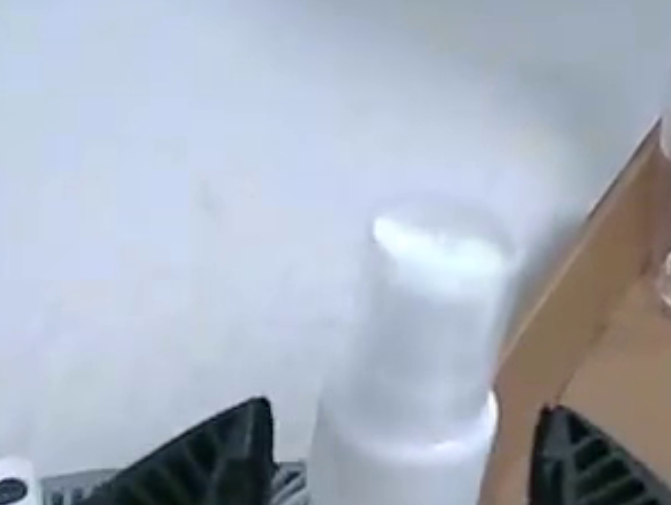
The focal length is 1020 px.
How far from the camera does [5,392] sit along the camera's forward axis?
36.1cm

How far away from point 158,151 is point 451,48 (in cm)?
13.1

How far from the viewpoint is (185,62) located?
0.464 m

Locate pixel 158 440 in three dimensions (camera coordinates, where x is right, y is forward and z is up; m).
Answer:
(-0.058, 0.337, -0.062)

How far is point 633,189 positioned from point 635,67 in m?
0.125

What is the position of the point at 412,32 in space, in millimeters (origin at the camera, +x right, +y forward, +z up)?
(34, 448, 95)

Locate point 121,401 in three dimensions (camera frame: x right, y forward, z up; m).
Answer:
(-0.073, 0.349, -0.051)

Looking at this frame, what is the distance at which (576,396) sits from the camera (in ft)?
1.032

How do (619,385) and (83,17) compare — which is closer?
(619,385)

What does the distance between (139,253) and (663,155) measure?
198 mm

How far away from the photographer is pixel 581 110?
39.8 centimetres

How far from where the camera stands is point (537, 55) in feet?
1.386

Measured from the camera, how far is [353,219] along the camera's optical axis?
15.09 inches

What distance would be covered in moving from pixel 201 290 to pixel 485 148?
121 millimetres

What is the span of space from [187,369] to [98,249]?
0.074 m

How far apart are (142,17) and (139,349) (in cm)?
19.7

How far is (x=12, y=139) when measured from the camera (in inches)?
17.75

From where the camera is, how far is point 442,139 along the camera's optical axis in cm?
40.2

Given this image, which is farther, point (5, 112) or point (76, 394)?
point (5, 112)

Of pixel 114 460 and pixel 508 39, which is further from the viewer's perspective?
pixel 508 39

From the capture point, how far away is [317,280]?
36.7 centimetres
